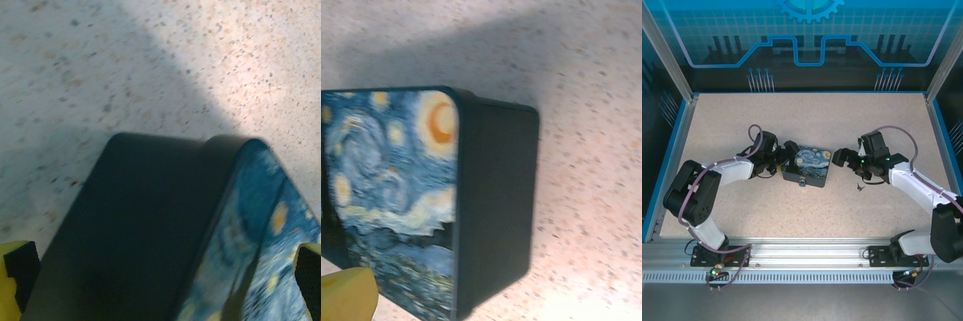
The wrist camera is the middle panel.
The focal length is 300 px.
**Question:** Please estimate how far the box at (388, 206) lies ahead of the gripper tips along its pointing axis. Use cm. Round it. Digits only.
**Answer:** 8

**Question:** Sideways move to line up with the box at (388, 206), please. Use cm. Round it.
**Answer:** left: 8

